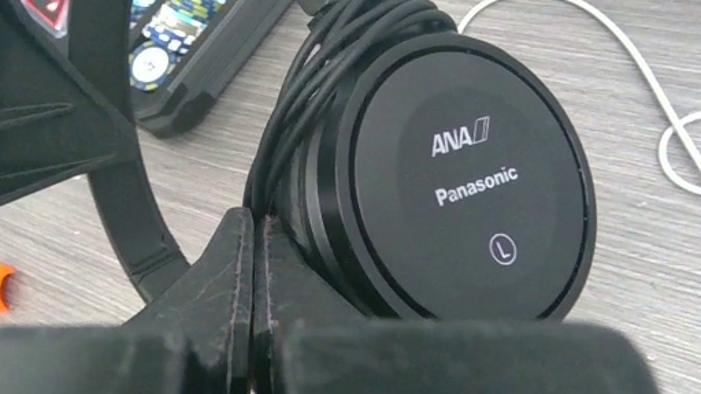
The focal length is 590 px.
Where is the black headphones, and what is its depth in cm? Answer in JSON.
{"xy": [421, 177], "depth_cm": 12.5}
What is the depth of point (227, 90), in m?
0.445
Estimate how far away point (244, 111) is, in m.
0.432
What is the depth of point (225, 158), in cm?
42.1
